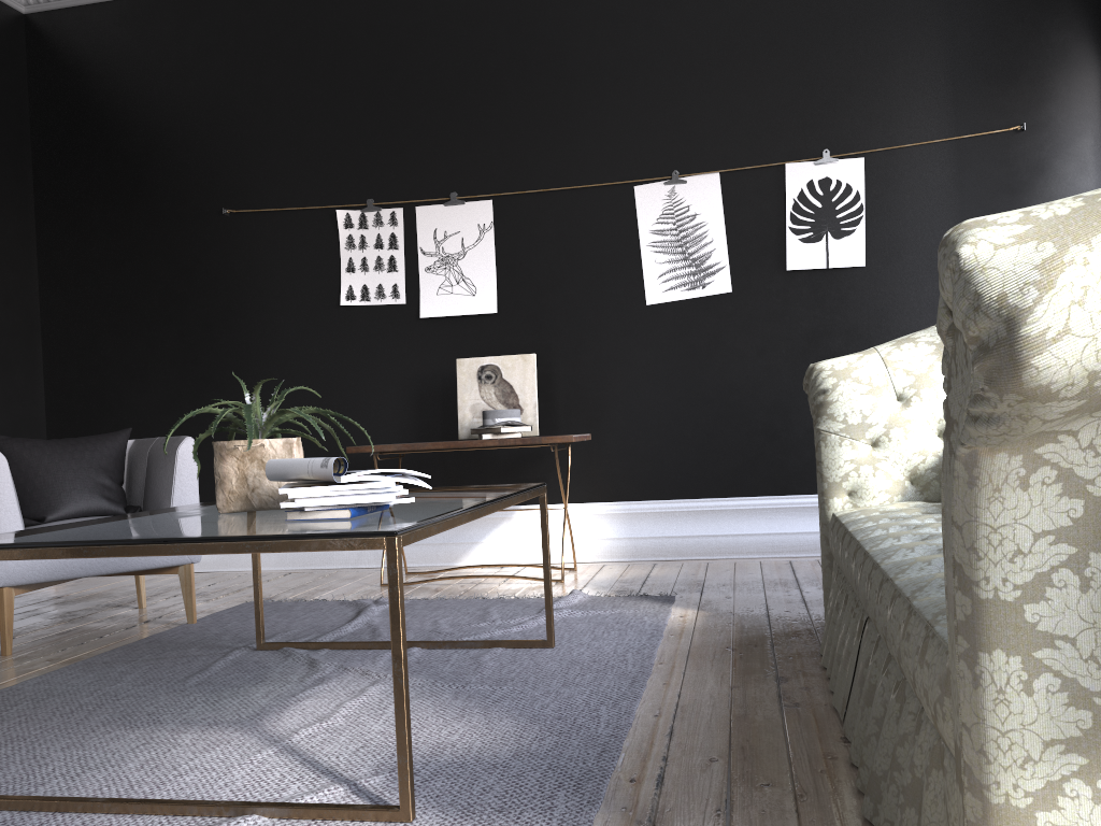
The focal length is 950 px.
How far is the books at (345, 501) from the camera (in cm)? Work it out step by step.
Endpoints: (280, 503), (397, 498)
True span ≈ 28.1 cm
Span in pixels = √((397 - 280)² + (503 - 498)²) = 117 px
Distance = focal length × true span / span in pixels = 950 × 28.1 / 117 = 228.2 cm
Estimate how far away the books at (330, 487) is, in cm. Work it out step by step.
Endpoints: (279, 491), (395, 484)
True span ≈ 27.8 cm
Span in pixels = √((395 - 279)² + (491 - 484)²) = 116 px
Distance = focal length × true span / span in pixels = 950 × 27.8 / 116 = 227.7 cm
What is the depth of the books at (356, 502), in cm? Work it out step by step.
Endpoints: (280, 506), (413, 497)
True span ≈ 32.5 cm
Span in pixels = √((413 - 280)² + (506 - 497)²) = 133 px
Distance = focal length × true span / span in pixels = 950 × 32.5 / 133 = 232.1 cm
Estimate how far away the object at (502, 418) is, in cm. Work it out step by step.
Endpoints: (473, 425), (531, 427)
True span ≈ 29.6 cm
Span in pixels = √((531 - 473)² + (427 - 425)²) = 58 px
Distance = focal length × true span / span in pixels = 950 × 29.6 / 58 = 484.8 cm
